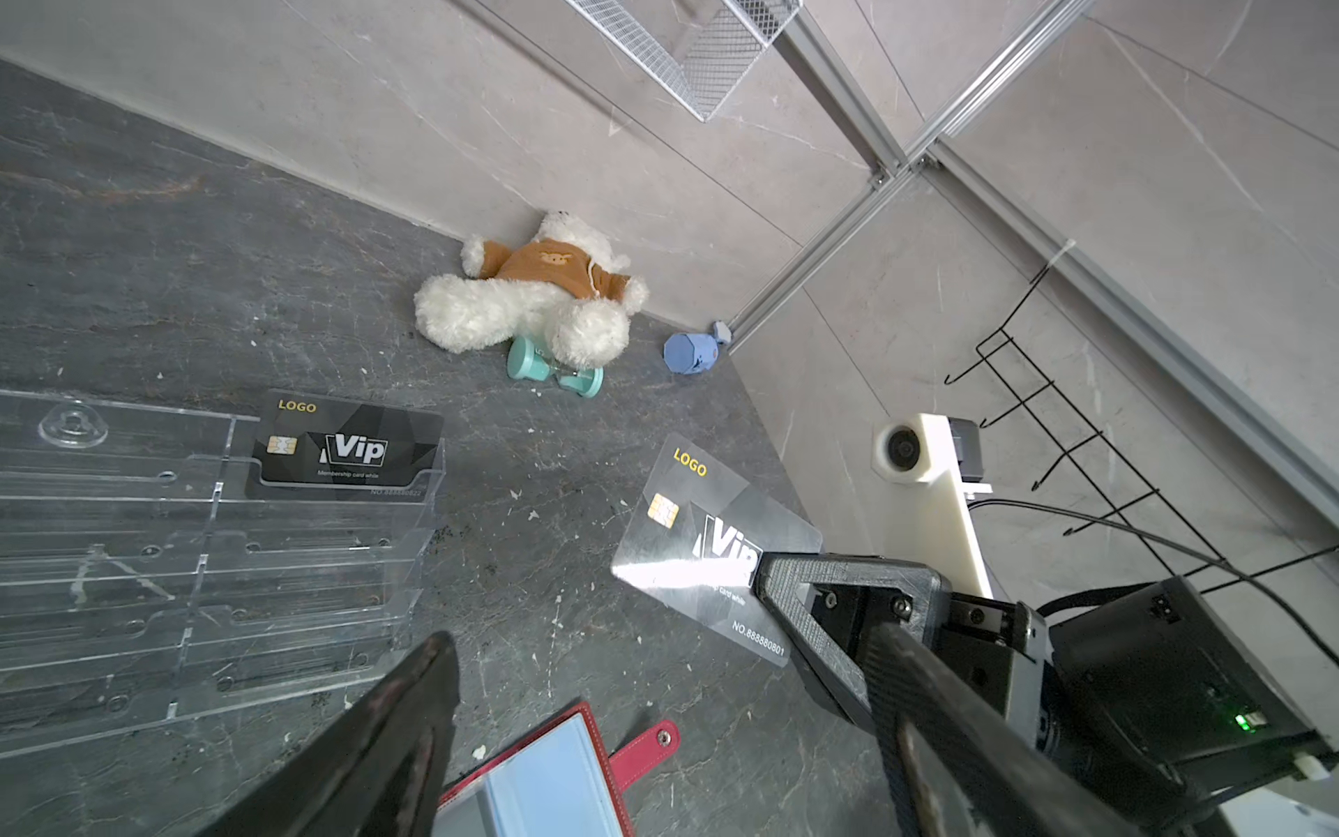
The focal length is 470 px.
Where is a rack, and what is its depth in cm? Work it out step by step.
Position in the image: (145, 566)
Edges: (221, 413), (221, 712)
Span in the image = 712 − 413 = 299 px
Real span ≈ 14.4 cm
Distance = focal length × real span ÷ span in the image = 470 × 14.4 ÷ 299 = 22.6 cm
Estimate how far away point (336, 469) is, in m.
0.262
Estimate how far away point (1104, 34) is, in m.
0.629
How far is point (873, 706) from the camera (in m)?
0.098
